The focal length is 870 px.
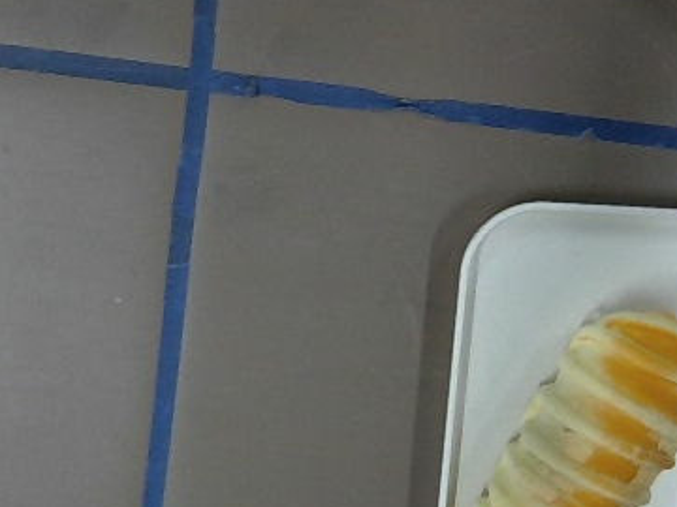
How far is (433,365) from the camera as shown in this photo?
1.365 feet

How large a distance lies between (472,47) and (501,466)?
0.638 ft

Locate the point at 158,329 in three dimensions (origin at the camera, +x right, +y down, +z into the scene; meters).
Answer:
(-0.084, 0.035, 0.404)

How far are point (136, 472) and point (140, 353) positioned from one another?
0.06 metres

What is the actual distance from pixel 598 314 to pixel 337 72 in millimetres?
168

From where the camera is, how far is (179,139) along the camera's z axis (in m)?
0.39

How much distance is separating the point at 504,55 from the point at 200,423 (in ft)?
0.73

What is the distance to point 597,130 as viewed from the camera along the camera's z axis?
395mm

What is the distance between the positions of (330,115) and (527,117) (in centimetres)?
8.9

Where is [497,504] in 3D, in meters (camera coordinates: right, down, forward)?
(0.073, 0.115, 0.403)

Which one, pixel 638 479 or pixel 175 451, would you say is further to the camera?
pixel 175 451

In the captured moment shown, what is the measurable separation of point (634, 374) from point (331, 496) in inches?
6.09

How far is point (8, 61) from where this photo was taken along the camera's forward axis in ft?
1.23

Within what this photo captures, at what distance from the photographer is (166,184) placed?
390 mm

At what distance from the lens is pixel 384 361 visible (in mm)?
414

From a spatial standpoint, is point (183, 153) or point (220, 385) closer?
point (183, 153)

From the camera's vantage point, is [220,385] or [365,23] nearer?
[365,23]

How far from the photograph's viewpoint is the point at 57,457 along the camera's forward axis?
0.42m

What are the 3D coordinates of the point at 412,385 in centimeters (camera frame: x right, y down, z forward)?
(3.5, 6.3, 41.8)

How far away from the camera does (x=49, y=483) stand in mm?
418

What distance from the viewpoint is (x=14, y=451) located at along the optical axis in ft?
1.36
